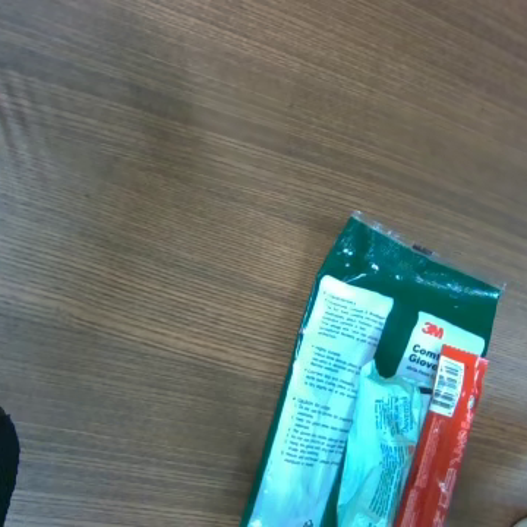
fingertips → the green packet = 23.0 cm
sideways alignment to the small barcode label = 9.6 cm to the right
the small barcode label camera range = 27.9 cm
